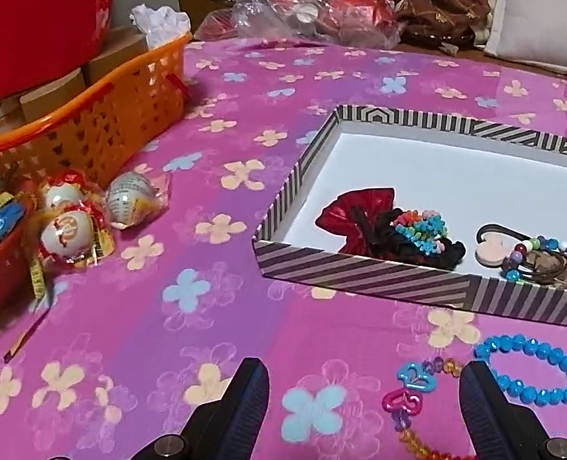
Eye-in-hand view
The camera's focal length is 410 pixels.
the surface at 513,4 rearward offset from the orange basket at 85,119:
38.8 centimetres.
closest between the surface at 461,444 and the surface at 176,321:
The surface at 461,444.
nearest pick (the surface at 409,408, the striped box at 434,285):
The surface at 409,408.
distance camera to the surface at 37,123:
32.5 centimetres.
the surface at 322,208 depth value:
34.6 centimetres.
